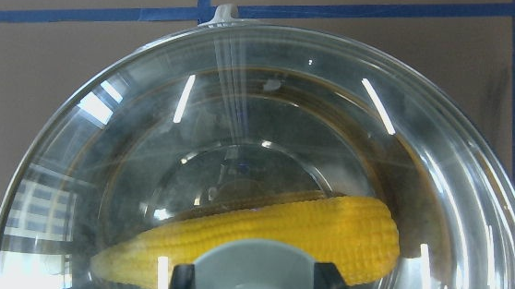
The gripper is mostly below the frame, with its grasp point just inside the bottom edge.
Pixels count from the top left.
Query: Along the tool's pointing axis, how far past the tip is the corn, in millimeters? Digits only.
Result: 74
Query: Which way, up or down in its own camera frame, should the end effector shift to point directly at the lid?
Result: up
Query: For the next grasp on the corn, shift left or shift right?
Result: right
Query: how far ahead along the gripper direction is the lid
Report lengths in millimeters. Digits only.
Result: 116
